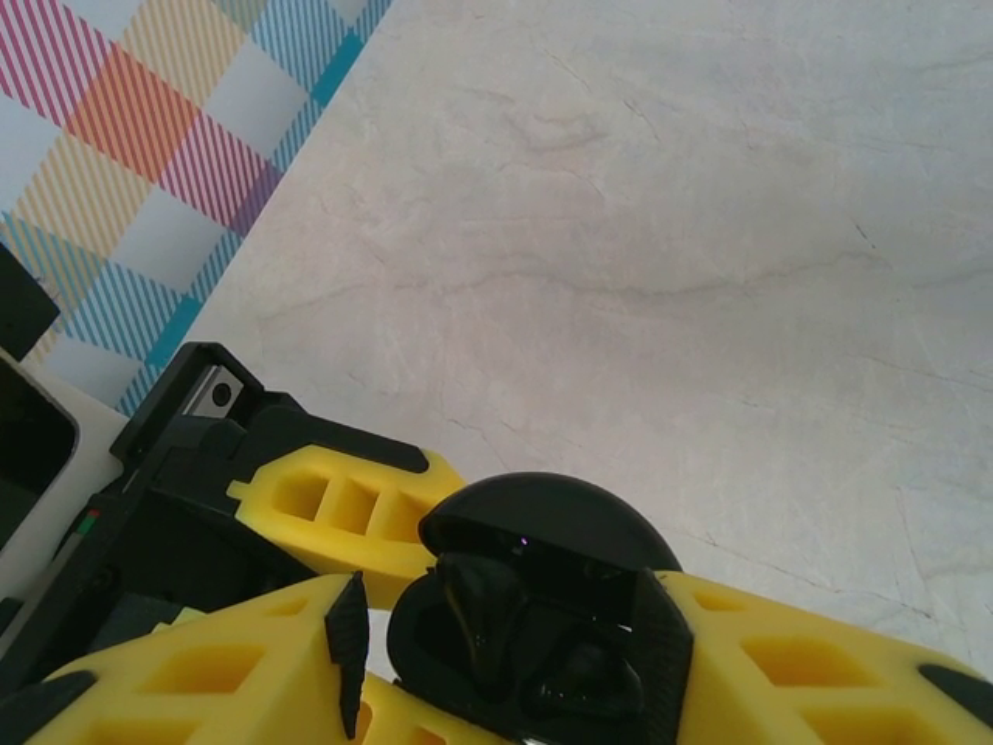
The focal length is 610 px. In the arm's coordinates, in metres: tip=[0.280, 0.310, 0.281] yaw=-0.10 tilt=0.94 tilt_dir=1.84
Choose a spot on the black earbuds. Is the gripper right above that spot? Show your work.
Black earbuds: pixel (484, 609)
Going straight down, the gripper lands at: (511, 605)
Error right in the picture: about -0.004 m
Error up in the picture: about 0.000 m
Picture right, in the arm's axes = (cos(yaw), sin(yaw)) = (cos(-0.10), sin(-0.10)) = (0.995, -0.100)
Picture up, in the arm's axes = (-sin(yaw), cos(yaw)) = (0.100, 0.995)
Move = error right * picture right + error up * picture up = -0.004 * (0.995, -0.100) + 0.000 * (0.100, 0.995) = (-0.004, 0.000) m
Target = tip + move = (0.280, 0.310) + (-0.004, 0.000) = (0.276, 0.310) m
Length of the move = sqrt((-0.004)^2 + 0.000^2) = 0.004 m
Lined up (within 0.02 m)? 0.004 < 0.02, so yes
